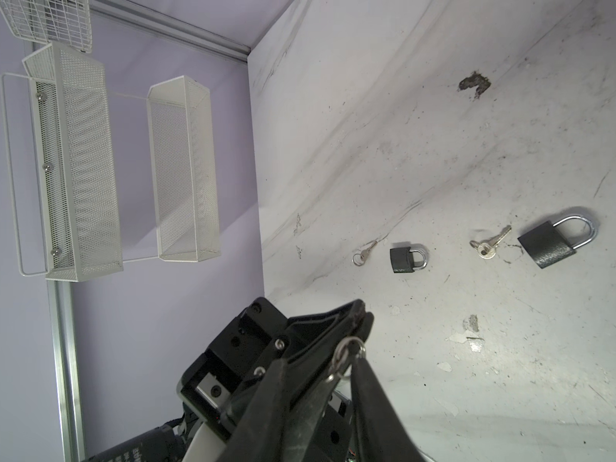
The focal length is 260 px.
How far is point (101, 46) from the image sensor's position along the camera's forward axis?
1.730 ft

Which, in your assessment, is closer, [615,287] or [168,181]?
[615,287]

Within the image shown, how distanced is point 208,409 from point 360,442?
0.106 metres

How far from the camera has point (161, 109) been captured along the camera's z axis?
56.5cm

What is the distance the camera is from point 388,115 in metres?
0.354

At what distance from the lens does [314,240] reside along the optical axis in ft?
1.676

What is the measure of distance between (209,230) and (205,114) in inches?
8.49

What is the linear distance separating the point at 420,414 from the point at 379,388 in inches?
14.25

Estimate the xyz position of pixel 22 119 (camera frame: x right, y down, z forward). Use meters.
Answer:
(-0.489, -0.179, 0.457)

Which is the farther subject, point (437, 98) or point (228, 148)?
point (228, 148)

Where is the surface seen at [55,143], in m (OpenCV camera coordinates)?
(-0.452, -0.148, 0.477)

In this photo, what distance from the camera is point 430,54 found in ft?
0.983

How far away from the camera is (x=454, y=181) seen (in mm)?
292

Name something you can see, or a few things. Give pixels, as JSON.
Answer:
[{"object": "ring", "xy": [349, 349]}]

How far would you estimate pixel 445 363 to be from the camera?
321 millimetres

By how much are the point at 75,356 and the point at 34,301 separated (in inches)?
4.59

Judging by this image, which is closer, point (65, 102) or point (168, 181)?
point (65, 102)

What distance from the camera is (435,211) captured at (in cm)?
31.3
